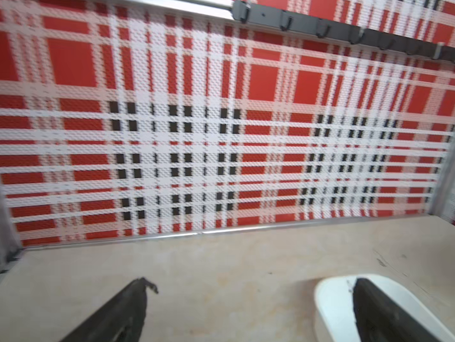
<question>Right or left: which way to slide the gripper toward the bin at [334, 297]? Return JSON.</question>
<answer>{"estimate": "right"}</answer>
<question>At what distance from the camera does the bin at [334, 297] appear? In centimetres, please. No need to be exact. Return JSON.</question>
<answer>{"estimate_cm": 36}</answer>
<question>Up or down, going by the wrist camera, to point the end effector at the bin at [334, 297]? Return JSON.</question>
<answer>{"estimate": "down"}</answer>
